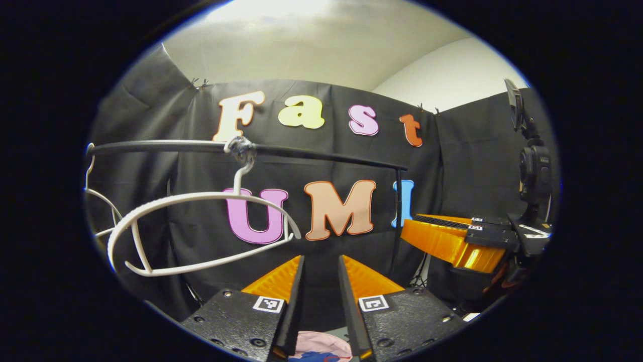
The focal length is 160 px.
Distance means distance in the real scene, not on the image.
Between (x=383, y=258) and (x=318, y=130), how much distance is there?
2.499 ft

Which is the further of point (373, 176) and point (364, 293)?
point (373, 176)

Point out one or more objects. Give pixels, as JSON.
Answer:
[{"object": "rail", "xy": [321, 152]}, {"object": "clothes", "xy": [321, 356]}]

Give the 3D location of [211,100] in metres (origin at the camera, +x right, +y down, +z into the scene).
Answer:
(-0.531, -0.450, 0.533)

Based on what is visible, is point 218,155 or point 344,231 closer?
point 218,155

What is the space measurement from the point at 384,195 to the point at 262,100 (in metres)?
0.742

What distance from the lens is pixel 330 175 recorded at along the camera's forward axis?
642 millimetres

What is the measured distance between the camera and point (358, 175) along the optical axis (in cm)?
67.7

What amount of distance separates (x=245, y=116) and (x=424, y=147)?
101.0cm

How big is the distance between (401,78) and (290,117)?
5.174ft

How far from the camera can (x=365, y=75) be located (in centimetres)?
144.6

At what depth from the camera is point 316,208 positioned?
2.043ft

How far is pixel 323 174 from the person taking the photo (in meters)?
0.632

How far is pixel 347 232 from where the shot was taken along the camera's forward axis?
0.654 m

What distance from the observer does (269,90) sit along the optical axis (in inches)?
23.54

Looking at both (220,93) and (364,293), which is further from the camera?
(220,93)

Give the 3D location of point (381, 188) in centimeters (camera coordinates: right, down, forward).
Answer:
(27.6, 2.5, 70.8)

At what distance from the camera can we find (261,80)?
0.592 metres
